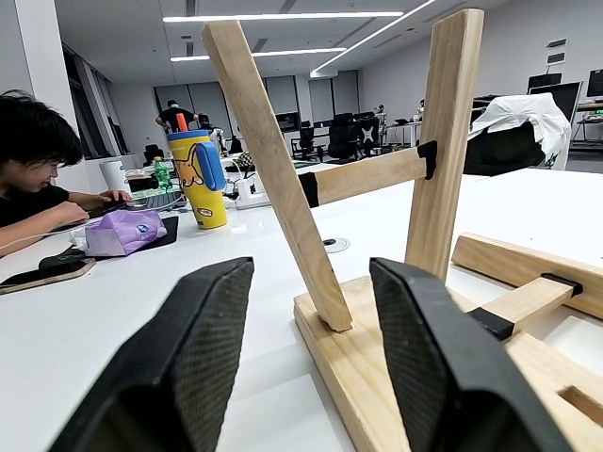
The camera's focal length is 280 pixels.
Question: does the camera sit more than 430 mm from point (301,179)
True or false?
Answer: False.

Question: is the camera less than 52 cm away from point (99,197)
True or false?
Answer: False.

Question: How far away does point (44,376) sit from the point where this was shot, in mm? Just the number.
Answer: 262

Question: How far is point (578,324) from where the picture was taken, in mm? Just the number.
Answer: 225

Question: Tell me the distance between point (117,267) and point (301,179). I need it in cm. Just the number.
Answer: 45.5

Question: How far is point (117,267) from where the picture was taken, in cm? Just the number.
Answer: 50.0

